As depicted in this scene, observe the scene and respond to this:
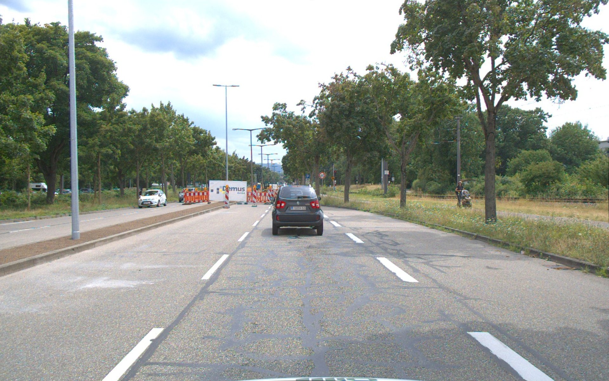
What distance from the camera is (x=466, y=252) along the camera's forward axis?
12.4 m

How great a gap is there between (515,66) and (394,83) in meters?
13.0

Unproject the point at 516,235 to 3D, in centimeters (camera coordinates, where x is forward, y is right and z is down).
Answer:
(1436, 580, 127)

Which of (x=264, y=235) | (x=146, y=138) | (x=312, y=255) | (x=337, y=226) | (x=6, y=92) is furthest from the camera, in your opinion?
(x=146, y=138)

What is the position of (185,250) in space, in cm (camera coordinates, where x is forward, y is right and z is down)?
(1243, -302, 145)

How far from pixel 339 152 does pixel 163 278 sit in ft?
126

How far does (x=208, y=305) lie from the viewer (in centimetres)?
663

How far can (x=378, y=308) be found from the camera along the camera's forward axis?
6.66 metres

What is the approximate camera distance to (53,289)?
25.3 feet

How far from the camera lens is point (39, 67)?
39208 mm

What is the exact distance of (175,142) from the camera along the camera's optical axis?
6267cm

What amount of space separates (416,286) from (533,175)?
49.4 m

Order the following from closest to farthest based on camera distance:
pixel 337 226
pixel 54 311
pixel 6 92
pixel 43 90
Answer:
pixel 54 311, pixel 337 226, pixel 6 92, pixel 43 90

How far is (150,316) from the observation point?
6095mm

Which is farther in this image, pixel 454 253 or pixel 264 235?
pixel 264 235

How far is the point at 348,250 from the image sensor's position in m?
12.7

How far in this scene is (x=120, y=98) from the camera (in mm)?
40724

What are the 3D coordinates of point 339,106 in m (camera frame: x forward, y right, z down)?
(39.10, 2.30, -5.90)

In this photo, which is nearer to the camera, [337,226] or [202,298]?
[202,298]

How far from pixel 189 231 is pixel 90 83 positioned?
95.7 feet

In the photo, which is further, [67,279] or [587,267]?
[587,267]

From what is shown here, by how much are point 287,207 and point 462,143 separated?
56210 millimetres

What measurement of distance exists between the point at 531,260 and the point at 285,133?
40489 mm
